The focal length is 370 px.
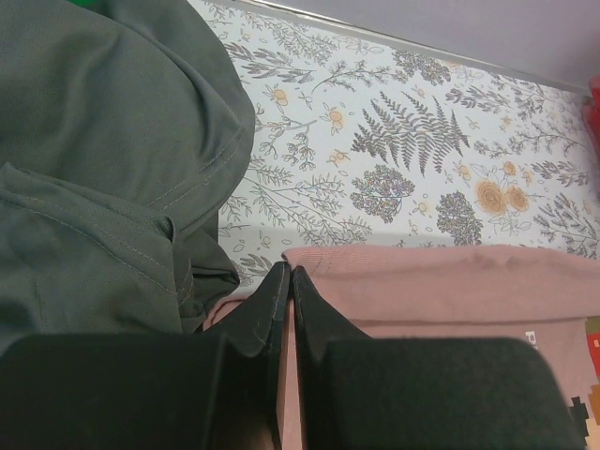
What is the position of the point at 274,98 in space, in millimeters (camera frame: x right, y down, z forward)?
(-17, -118, 336)

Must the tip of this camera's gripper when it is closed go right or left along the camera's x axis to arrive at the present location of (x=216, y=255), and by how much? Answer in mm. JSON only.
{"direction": "left", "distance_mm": 42}

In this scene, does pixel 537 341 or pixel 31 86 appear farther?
pixel 537 341

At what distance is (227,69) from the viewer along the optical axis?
267mm

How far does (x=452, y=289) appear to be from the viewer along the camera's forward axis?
0.958ft

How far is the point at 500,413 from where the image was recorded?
0.029 meters

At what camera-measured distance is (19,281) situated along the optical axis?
0.551ft

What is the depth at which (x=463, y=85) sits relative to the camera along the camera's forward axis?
0.441 meters

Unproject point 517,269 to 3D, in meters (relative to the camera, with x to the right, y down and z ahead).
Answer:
(0.190, 0.035, 0.308)

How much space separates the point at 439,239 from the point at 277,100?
0.659 feet

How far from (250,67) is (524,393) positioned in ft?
1.159

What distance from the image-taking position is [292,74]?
1.157ft

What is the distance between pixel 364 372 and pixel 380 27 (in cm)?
48.1

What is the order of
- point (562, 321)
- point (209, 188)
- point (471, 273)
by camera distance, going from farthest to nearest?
point (562, 321) > point (471, 273) > point (209, 188)

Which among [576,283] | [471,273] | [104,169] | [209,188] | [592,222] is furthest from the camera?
[592,222]

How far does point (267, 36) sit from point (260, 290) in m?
0.322

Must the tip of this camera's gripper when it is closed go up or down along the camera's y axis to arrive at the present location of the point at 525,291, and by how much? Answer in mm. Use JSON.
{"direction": "down", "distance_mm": 38}

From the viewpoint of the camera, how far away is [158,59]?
20.7 cm

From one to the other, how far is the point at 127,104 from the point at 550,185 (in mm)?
470

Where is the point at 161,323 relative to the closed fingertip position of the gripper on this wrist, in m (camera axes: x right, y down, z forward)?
(-0.059, 0.026, 0.018)

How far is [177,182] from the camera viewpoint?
0.193 meters

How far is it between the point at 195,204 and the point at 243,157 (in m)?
0.058

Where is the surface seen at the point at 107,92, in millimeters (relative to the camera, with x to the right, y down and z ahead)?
(-96, -70, 188)

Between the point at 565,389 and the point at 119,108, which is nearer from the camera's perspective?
the point at 119,108

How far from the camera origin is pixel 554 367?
348 millimetres

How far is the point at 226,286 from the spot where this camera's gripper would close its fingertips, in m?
0.087

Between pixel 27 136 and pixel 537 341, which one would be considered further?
pixel 537 341
